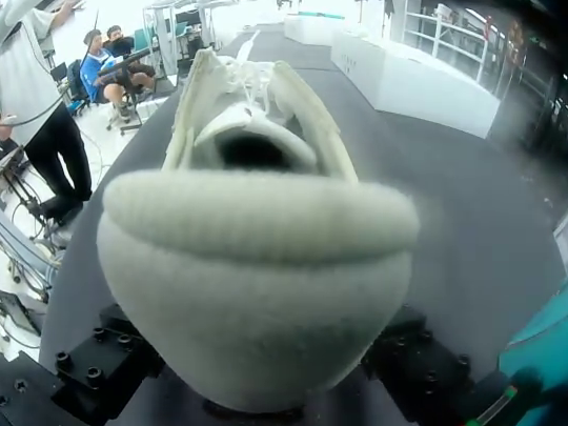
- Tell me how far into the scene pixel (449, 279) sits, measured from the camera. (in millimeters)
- roughly 133 mm
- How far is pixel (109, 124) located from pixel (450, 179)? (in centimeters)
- roughly 299.9 cm
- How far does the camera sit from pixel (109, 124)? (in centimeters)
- roughly 189.3 cm
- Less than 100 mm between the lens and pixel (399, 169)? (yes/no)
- no
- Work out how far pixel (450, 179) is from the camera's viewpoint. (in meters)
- roughly 0.208 m
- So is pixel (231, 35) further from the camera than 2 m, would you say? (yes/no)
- yes
